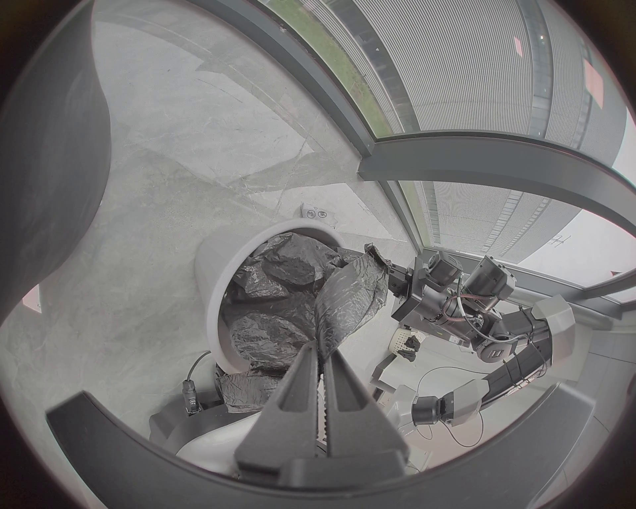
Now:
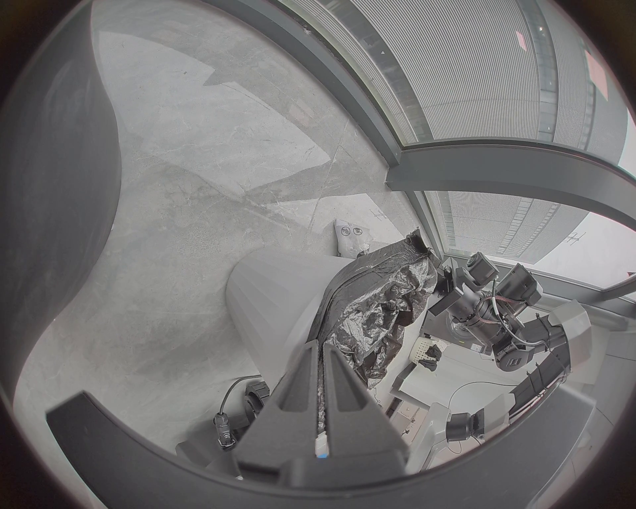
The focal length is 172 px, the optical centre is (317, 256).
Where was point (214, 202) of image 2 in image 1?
[188, 183]
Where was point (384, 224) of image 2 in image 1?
[354, 210]
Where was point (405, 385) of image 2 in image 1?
[384, 374]
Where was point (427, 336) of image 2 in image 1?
[407, 328]
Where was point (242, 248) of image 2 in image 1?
[212, 225]
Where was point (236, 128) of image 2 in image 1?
[210, 119]
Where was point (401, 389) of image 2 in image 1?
[381, 378]
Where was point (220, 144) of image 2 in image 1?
[196, 133]
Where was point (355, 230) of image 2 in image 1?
[320, 213]
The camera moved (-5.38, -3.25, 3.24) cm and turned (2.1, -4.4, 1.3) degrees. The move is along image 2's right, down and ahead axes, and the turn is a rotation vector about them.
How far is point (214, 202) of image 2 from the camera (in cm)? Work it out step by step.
In image 1: (188, 183)
Lens distortion: too large to triangulate
Depth by eye ≈ 24.6 cm
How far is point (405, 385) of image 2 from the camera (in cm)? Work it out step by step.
In image 1: (384, 374)
Lens distortion: too large to triangulate
Depth by eye ≈ 144.3 cm
